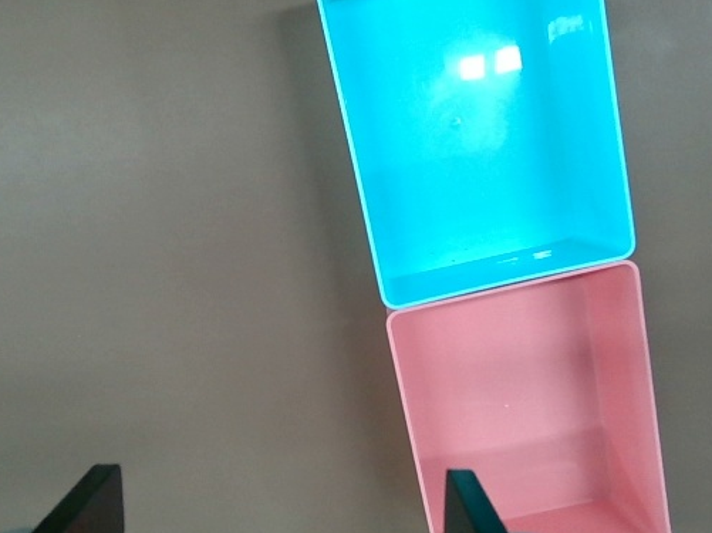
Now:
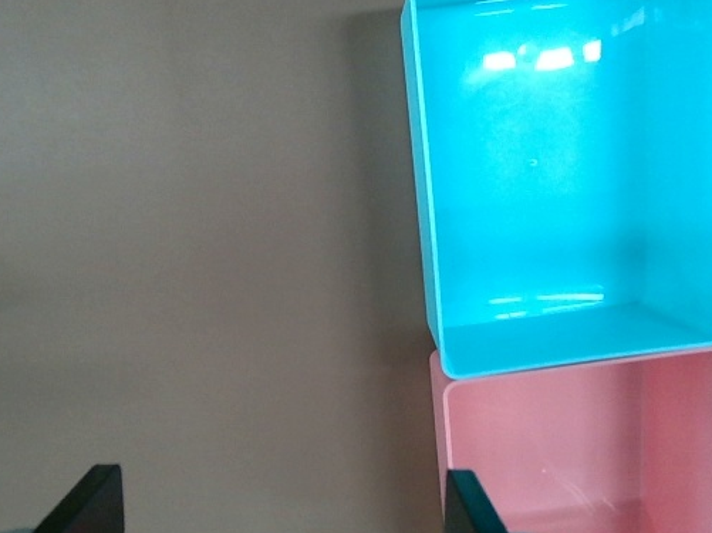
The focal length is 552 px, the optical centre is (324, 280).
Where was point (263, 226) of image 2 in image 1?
[224, 200]
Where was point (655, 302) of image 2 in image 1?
[581, 234]
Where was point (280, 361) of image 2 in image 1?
[251, 320]
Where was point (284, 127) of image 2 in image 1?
[234, 112]
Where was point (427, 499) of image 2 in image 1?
[399, 441]
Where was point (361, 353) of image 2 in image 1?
[323, 307]
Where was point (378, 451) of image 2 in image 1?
[349, 398]
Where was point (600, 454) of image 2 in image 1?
[556, 385]
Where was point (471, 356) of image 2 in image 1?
[409, 288]
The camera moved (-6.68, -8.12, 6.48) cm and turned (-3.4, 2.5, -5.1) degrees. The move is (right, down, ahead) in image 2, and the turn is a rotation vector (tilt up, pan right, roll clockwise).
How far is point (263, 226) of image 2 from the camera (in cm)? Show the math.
Match in image 1: (224, 200)
Lens distortion: small
Without the rotation = (224, 200) rotated by (3.4, -2.5, 5.1) degrees = (207, 156)
Disparity in y = 156 − 226 = -70 px
Pixels from centre = 156 − 280 = -124 px
Depth = (focal length × move down − pixels from centre × move ahead) ÷ disparity = (552 × (-8.12) − (-124) × 6.48) ÷ (-70) = (-4482.24 − (-803.52)) ÷ (-70) = -3678.72 ÷ (-70) = 52.6 cm
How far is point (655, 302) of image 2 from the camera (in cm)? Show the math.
Match in image 1: (581, 234)
Lens distortion: small
Without the rotation = (581, 234) rotated by (3.4, -2.5, 5.1) degrees = (558, 224)
Disparity in x = 558 − 655 = -97 px
Pixels from centre = 558 − 324 = 234 px
Depth = (focal length × move right − pixels from centre × move ahead) ÷ disparity = (552 × (-6.68) − 234 × 6.48) ÷ (-97) = (-3687.36 − 1516.32) ÷ (-97) = -5203.68 ÷ (-97) = 53.6 cm
